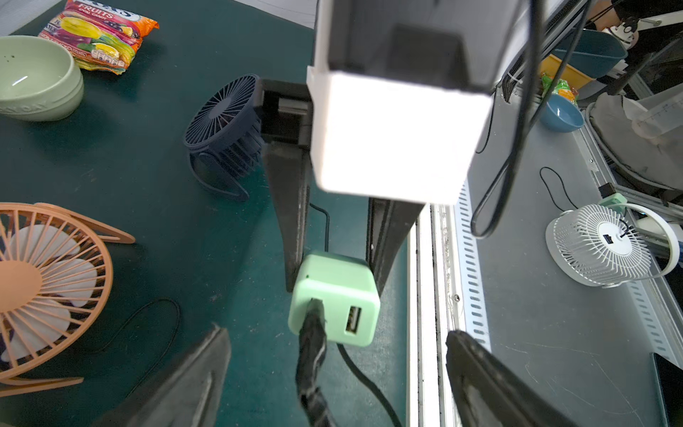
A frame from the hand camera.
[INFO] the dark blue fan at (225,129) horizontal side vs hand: left
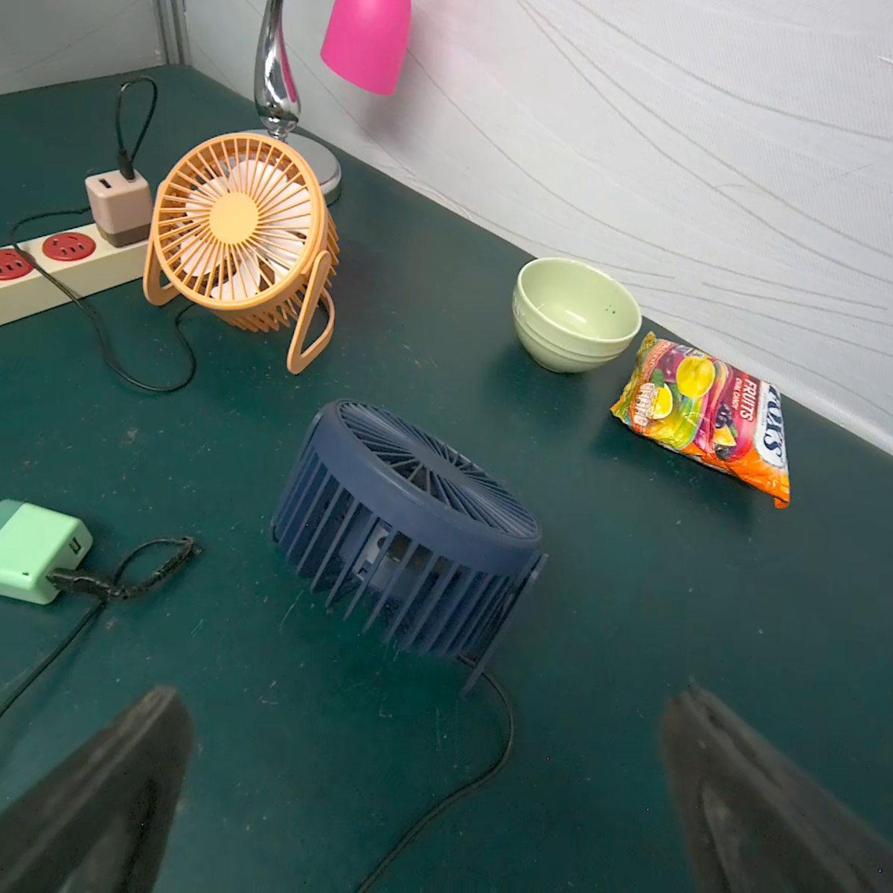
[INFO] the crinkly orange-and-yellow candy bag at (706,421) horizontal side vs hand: right
